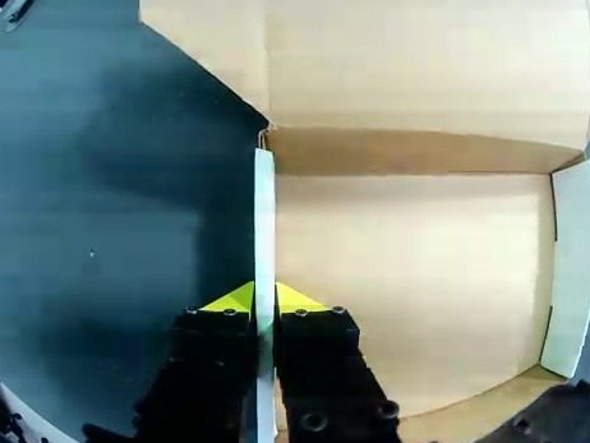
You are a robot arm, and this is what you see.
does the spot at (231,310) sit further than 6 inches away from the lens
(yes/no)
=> no
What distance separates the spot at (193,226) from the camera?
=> 0.119 meters
